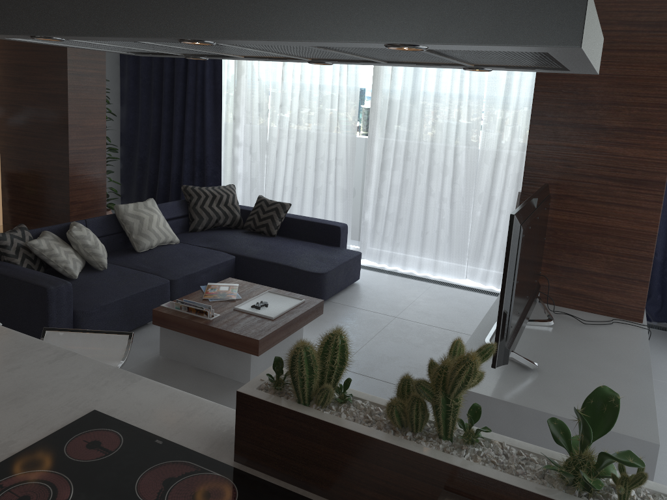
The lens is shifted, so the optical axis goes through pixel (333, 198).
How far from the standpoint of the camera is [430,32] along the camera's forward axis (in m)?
0.66

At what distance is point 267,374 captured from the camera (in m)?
1.52

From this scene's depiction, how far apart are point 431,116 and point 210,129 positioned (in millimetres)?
2685

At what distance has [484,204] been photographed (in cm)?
551

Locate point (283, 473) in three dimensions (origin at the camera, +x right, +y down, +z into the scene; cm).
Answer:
(-13, 70, 147)

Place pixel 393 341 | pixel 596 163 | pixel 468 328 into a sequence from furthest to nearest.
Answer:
pixel 468 328 > pixel 393 341 > pixel 596 163

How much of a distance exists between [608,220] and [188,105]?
16.2 feet

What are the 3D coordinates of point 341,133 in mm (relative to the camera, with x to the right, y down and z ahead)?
(87, -697, 6116)

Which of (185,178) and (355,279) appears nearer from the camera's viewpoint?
(355,279)

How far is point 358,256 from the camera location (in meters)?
5.35

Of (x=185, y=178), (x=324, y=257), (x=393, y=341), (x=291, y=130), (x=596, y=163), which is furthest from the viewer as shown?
(x=185, y=178)

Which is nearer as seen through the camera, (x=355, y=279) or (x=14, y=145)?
(x=355, y=279)

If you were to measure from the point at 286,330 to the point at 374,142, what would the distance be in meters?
2.83

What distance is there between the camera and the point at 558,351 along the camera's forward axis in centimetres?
299

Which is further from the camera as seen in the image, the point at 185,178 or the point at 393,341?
the point at 185,178

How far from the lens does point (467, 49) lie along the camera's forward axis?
0.69m

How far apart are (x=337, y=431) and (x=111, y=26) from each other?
1021mm

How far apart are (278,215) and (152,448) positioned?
4.18 meters

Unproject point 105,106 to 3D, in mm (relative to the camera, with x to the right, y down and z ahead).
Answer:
(-2334, -943, 5882)

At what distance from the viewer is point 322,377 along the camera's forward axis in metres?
1.49

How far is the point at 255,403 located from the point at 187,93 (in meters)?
5.85

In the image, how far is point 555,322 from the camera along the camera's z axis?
3.39 meters

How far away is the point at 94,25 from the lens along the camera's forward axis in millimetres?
885
